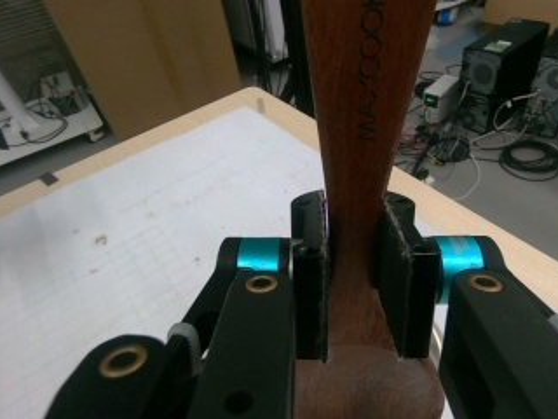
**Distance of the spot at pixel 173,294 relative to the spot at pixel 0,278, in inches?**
10.0

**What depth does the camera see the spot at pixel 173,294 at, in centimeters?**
45.3

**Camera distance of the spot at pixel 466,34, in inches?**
94.4

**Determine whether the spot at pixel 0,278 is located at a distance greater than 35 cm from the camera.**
yes

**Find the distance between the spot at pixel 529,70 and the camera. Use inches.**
58.9

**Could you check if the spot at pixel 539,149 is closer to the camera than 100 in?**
yes

